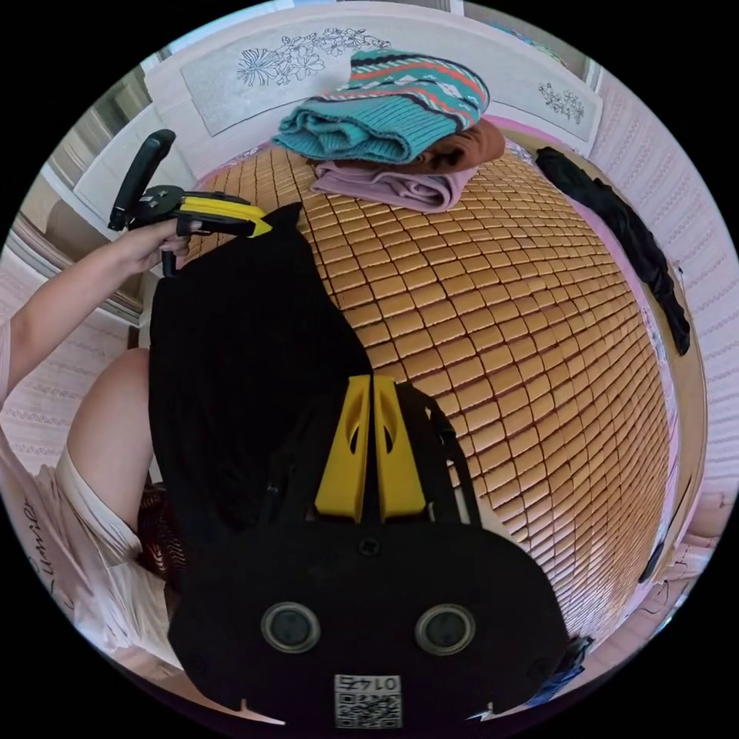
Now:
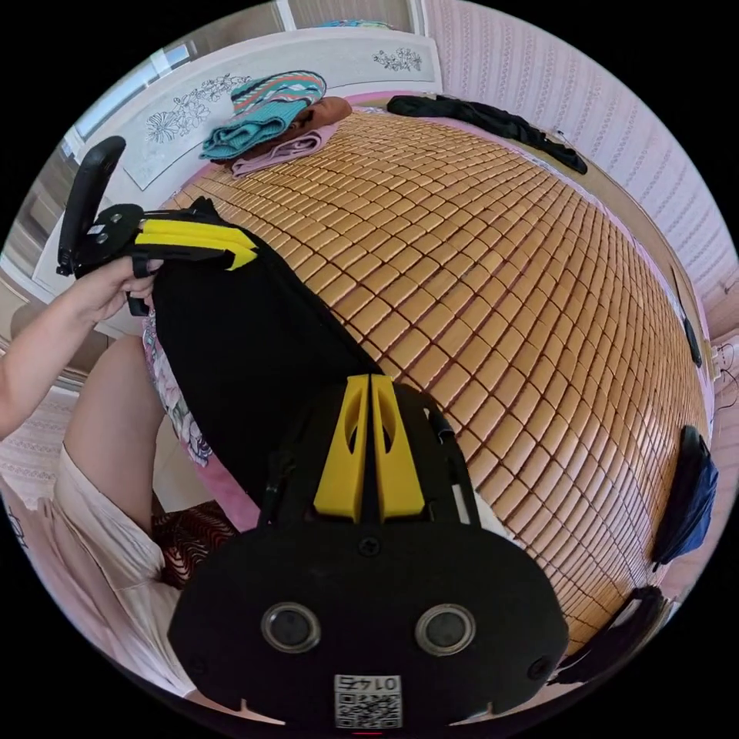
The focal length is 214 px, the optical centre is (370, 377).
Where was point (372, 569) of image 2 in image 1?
on the gripper
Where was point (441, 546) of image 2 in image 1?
on the gripper
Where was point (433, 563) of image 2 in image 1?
on the gripper
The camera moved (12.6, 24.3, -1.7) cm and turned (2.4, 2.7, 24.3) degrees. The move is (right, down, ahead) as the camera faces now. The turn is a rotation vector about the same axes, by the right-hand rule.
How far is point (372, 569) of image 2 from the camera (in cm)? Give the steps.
Match in image 1: it moves with the camera, so can't triangulate
Depth: about 3.9 cm
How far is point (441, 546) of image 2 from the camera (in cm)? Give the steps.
Match in image 1: it moves with the camera, so can't triangulate
Depth: about 4.2 cm
